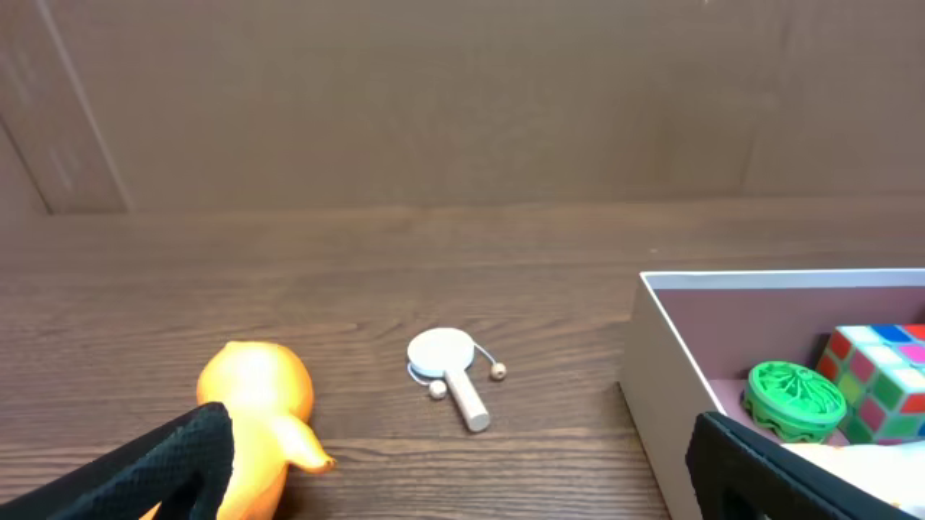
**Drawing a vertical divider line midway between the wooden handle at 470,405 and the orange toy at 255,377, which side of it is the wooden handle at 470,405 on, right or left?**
Right

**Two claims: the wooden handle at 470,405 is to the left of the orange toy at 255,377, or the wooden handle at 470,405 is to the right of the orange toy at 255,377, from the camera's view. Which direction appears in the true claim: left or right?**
Right

